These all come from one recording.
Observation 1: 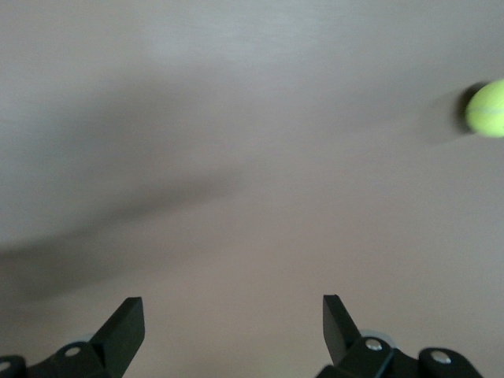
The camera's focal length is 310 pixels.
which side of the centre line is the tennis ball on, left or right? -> Right.
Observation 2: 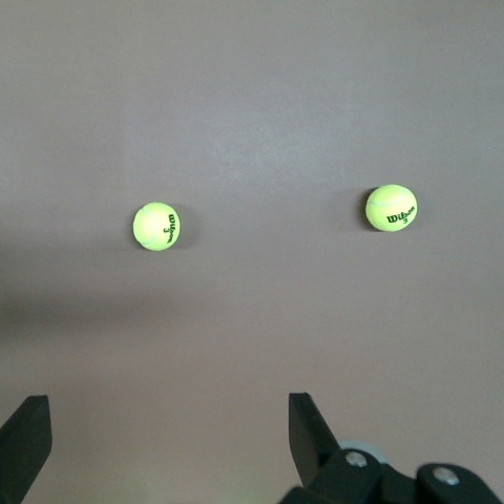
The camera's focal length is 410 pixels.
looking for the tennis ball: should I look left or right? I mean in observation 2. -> Left.
